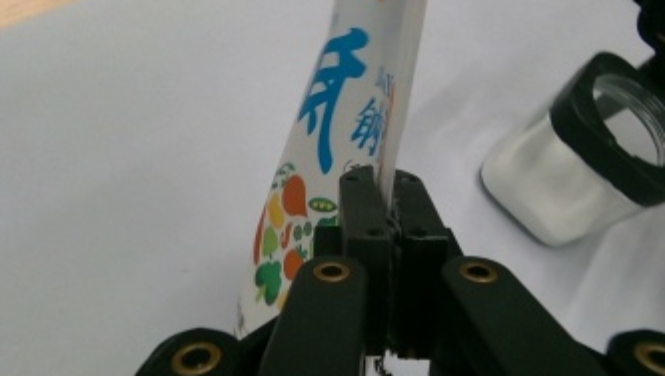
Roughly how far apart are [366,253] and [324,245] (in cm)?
1.5

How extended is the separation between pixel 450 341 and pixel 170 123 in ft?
0.650

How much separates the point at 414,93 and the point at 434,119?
0.91 inches

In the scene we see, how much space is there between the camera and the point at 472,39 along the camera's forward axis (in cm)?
34.8

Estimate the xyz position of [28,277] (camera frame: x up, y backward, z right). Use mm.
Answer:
(-37, -178, -126)

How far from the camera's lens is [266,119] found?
0.824 feet

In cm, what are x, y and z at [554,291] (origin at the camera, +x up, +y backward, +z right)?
(-6.2, -25.6, 13.3)

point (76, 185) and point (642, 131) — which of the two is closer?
point (76, 185)

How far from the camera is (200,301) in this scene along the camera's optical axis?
19.4cm

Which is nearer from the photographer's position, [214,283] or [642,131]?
[214,283]

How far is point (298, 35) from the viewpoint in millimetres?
291

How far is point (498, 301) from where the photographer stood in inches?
2.67

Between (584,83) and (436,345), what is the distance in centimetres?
19.4

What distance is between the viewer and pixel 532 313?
0.065m

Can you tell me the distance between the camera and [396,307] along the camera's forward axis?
8.5 centimetres

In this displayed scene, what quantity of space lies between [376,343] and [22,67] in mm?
235

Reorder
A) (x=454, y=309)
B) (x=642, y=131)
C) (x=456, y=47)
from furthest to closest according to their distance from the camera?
1. (x=456, y=47)
2. (x=642, y=131)
3. (x=454, y=309)

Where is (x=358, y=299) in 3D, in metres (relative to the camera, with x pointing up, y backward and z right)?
(-0.018, -0.068, 0.004)

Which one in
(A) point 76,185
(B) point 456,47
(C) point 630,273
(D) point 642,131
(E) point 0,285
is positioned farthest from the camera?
(B) point 456,47

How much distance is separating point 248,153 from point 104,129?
0.237 feet

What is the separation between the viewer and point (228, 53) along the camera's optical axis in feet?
0.871

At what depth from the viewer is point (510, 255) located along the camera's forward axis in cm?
25.9

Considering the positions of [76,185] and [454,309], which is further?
[76,185]
